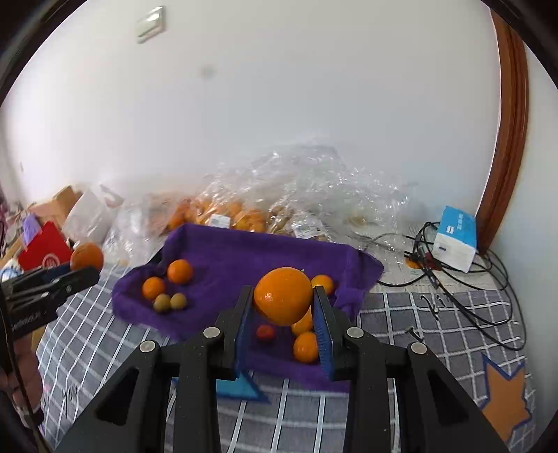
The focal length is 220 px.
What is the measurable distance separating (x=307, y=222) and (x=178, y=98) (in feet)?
1.35

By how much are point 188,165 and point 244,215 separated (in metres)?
0.22

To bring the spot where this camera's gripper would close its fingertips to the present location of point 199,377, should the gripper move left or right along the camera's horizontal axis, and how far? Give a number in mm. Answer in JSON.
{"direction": "left", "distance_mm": 27}

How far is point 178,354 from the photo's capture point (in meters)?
0.07

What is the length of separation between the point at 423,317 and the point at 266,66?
51.1 centimetres

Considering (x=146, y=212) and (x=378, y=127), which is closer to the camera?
(x=378, y=127)

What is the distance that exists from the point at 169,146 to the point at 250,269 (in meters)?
0.38

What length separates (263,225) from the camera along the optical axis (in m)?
0.42

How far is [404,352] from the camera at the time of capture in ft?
0.22

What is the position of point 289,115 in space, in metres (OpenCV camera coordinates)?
(0.013, -0.240, 0.377)

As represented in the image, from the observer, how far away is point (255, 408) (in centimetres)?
18.0

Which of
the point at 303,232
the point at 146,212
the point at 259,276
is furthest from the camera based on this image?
the point at 146,212

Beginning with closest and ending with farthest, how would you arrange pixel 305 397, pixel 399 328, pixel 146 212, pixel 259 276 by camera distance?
1. pixel 305 397
2. pixel 399 328
3. pixel 259 276
4. pixel 146 212

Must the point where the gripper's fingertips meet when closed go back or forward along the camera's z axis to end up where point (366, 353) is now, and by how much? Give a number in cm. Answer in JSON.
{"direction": "back", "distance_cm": 6.4}

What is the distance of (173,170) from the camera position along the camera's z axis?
49.3 centimetres

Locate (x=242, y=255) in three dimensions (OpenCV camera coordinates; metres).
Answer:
(-0.072, 0.034, 0.375)

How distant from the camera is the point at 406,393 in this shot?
0.05 m

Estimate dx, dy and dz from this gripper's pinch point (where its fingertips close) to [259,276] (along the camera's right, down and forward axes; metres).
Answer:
(-0.038, 0.026, 0.207)

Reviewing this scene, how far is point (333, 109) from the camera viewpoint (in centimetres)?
35.4

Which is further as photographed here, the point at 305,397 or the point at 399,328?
the point at 399,328

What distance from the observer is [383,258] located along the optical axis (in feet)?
1.14

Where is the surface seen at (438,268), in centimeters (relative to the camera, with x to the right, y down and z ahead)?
(28.1, 5.7, 31.3)

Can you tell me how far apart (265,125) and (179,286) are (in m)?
0.35

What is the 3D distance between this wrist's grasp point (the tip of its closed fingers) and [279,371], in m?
0.12

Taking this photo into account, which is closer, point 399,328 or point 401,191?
point 399,328

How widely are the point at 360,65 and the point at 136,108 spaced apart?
1.799 ft

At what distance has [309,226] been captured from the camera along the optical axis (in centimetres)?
37.7
